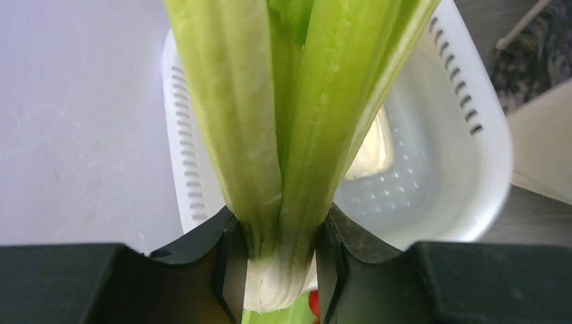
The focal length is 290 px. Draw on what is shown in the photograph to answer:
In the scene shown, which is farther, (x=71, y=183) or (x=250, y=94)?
(x=71, y=183)

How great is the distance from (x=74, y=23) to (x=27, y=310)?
308 mm

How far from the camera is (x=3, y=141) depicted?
20.4 centimetres

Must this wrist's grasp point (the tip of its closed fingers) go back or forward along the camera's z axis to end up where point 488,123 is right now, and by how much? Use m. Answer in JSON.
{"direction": "forward", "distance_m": 0.053}

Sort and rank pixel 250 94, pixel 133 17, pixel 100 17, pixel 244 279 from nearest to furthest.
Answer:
1. pixel 250 94
2. pixel 244 279
3. pixel 100 17
4. pixel 133 17

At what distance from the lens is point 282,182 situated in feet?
0.297

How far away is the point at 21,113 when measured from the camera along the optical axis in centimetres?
21.5

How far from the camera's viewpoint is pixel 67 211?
239 mm

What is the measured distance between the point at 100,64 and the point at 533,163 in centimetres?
40.6

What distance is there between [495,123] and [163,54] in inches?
13.35

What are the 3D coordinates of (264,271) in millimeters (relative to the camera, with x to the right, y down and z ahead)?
(-9, 45, 121)

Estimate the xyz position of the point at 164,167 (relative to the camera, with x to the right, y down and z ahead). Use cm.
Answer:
(-14.1, 0.5, 33.5)

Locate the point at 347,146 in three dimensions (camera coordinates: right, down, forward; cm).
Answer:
(1.6, -0.4, 7.6)

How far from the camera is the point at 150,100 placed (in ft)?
1.067

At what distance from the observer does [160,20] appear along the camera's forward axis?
344 millimetres

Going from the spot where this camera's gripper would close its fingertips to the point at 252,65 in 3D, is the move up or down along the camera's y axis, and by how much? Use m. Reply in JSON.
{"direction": "up", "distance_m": 0.039}

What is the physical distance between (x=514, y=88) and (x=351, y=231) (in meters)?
0.327

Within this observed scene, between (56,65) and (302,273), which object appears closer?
(302,273)

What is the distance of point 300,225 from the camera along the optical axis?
99mm

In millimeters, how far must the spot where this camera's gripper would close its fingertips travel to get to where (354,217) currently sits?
242

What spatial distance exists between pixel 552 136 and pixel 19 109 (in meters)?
0.387

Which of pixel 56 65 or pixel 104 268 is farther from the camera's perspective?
pixel 56 65

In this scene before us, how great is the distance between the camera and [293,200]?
9.1 centimetres

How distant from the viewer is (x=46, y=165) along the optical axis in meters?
0.228

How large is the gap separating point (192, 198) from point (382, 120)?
22.4 cm

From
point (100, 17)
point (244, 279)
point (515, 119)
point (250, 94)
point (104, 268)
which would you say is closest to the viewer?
point (104, 268)

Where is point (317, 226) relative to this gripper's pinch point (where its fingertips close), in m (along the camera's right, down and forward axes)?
(0.014, 0.004, -0.048)
